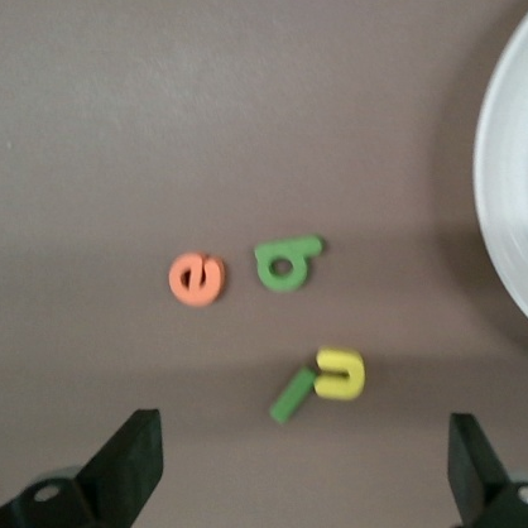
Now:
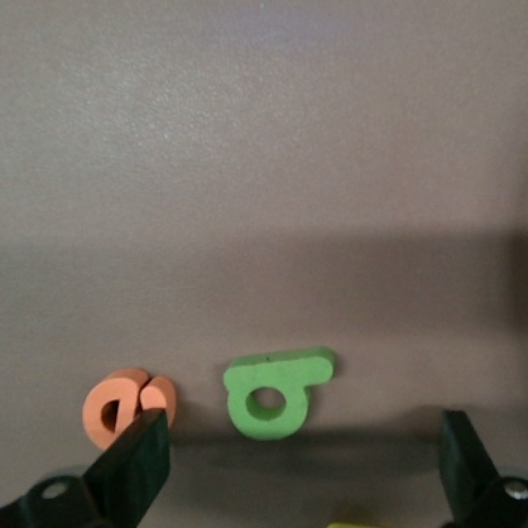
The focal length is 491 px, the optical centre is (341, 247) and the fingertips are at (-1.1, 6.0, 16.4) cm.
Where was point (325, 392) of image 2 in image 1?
[317, 263]
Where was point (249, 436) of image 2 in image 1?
[271, 289]
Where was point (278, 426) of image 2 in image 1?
[288, 282]
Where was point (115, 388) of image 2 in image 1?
[188, 261]
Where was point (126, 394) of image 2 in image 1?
[195, 267]
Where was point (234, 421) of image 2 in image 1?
[261, 279]
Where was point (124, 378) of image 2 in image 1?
[192, 257]
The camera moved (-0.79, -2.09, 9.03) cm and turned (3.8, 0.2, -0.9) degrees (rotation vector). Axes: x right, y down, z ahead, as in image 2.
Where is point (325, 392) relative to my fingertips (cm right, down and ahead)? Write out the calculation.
In image 1: (317, 263)
Lens distortion: small
With the camera's turn undone = (317, 263) rotated by (-3.8, -0.2, 0.9) degrees = (315, 295)
Disparity in y = 295 - 392 = -97 px
Pixels from centre = 295 - 247 = 48 px
Depth = (focal length * move down - pixels from centre * move ahead) / disparity = (491 * (-2.09) - 48 * 9.03) / (-97) = (-1026.19 - 433.44) / (-97) = -1459.63 / (-97) = 15.0 cm
Right of the camera = (x - centre x) * depth / focal length = (325 - 341) * 15.0 / 491 = -0.5 cm
Down from the camera = (y - centre y) * depth / focal length = (392 - 247) * 15.0 / 491 = 4.4 cm
From the fingertips = (right, down, depth) - fingertips = (-0.5, 4.4, 15.0) - (-1.1, 6.0, 16.4) = (0.6, -1.6, -1.4) cm
Would the fingertips close on that exact spot? maybe
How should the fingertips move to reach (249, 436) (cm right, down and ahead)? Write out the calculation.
In image 1: (271, 289)
Lens distortion: small
With the camera's turn undone = (271, 289) rotated by (-3.8, -0.2, 0.9) degrees = (268, 321)
Disparity in y = 321 - 436 = -115 px
Pixels from centre = 321 - 247 = 74 px
Depth = (focal length * move down - pixels from centre * move ahead) / disparity = (491 * (-2.09) - 74 * 9.03) / (-115) = (-1026.19 - 668.22) / (-115) = -1694.41 / (-115) = 14.7 cm
Right of the camera = (x - centre x) * depth / focal length = (249 - 341) * 14.7 / 491 = -2.8 cm
Down from the camera = (y - centre y) * depth / focal length = (436 - 247) * 14.7 / 491 = 5.7 cm
From the fingertips = (right, down, depth) - fingertips = (-2.8, 5.7, 14.7) - (-1.1, 6.0, 16.4) = (-1.7, -0.3, -1.7) cm
Would the fingertips close on that exact spot? yes
